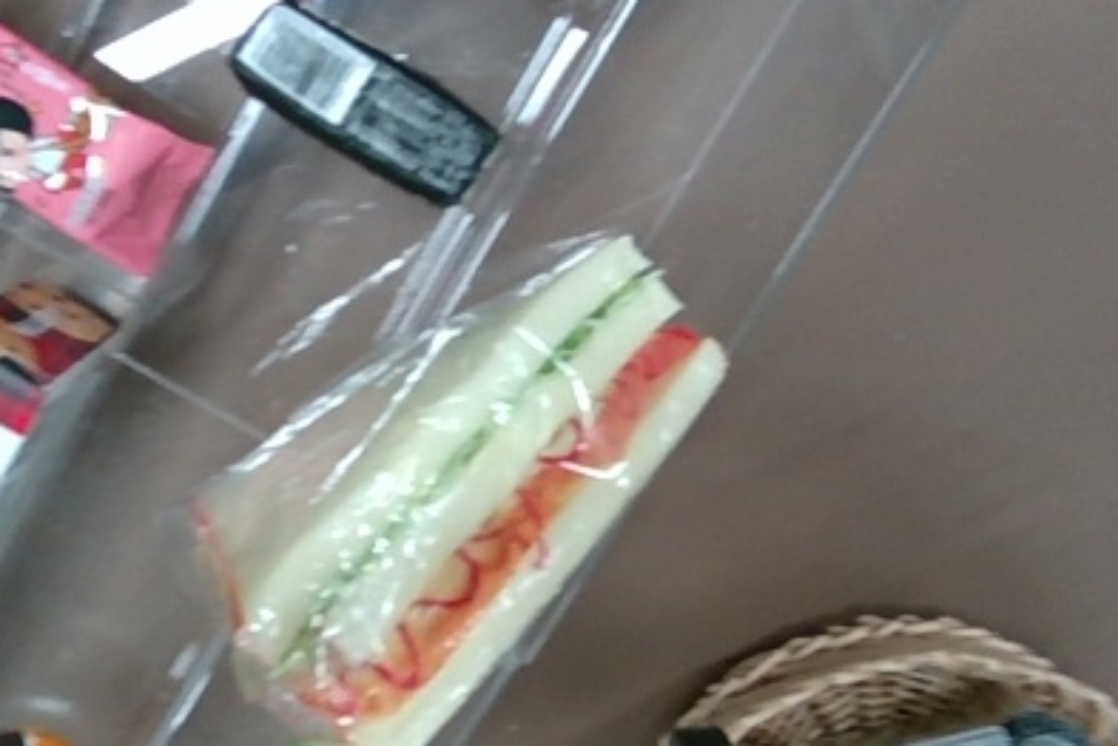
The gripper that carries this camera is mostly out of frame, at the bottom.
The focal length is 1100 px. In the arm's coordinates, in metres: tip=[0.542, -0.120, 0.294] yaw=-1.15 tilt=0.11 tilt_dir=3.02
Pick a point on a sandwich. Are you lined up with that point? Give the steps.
Sandwich: at (473, 505)
Going straight down, the gripper lands at: (398, 558)
Offset right in the image ≈ 0.015 m
Offset up in the image ≈ 0.004 m
Image right, in the arm's axes = (cos(yaw), sin(yaw)) = (cos(-1.15), sin(-1.15)) = (0.408, -0.913)
Image up, in the arm's axes = (-sin(yaw), cos(yaw)) = (0.913, 0.408)
Move = offset right × image right + offset up × image up = 0.015 × (0.408, -0.913) + 0.004 × (0.913, 0.408) = (0.010, -0.012) m
New position = tip + move = (0.542, -0.120) + (0.010, -0.012) = (0.552, -0.132) m
Length of the move = √(0.010² + (-0.012)²) = 0.016 m
Lined up (within 0.02 m)? 0.016 < 0.02, so yes
